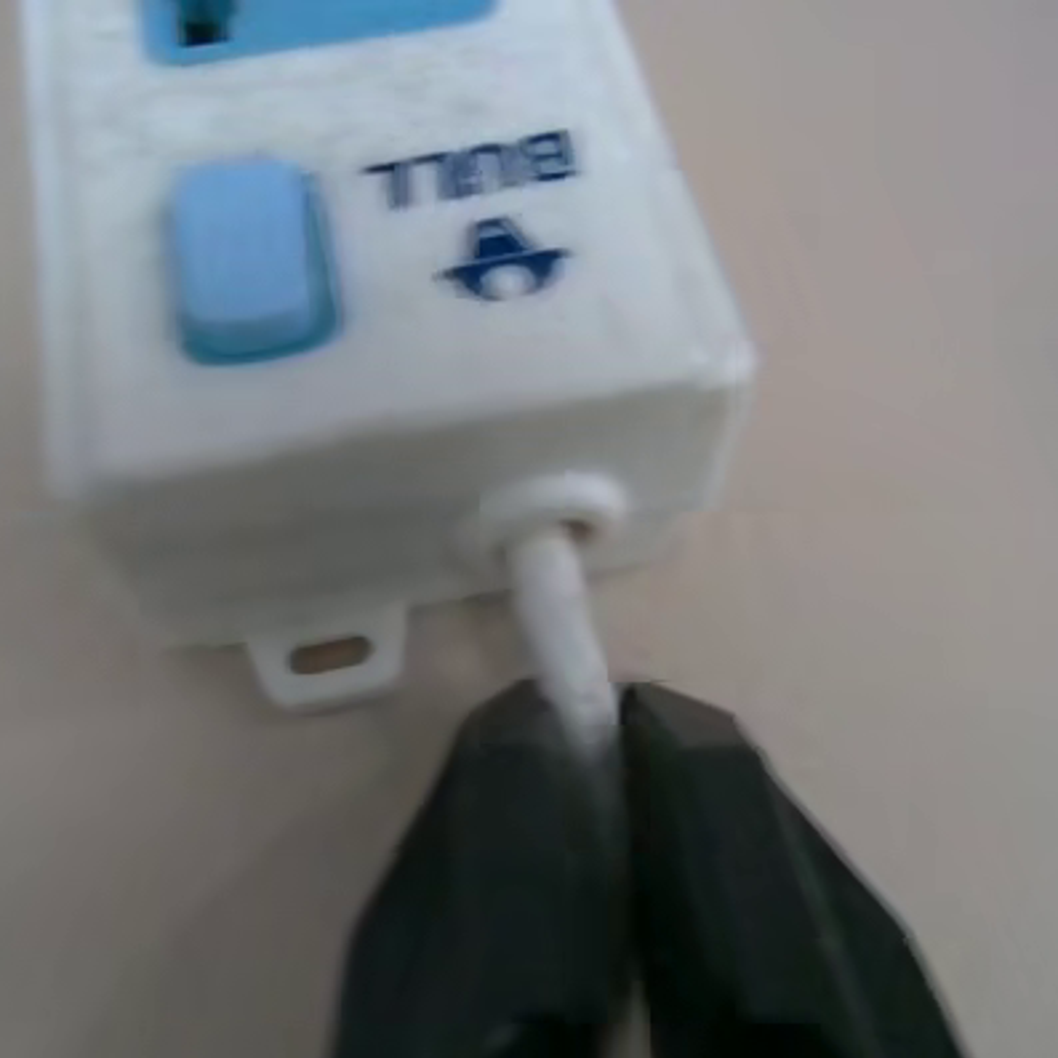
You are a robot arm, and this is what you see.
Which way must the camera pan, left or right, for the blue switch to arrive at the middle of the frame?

left

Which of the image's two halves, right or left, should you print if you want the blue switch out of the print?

right

